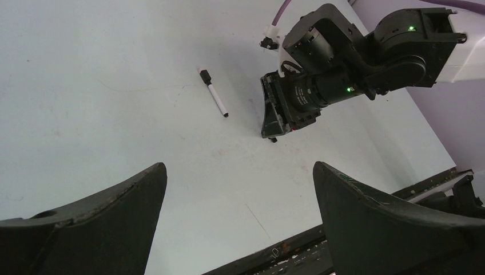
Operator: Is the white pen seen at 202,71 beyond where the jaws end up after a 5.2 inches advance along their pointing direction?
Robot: yes
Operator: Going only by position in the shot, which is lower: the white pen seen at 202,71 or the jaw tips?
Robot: the jaw tips
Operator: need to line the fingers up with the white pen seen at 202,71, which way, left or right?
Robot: left
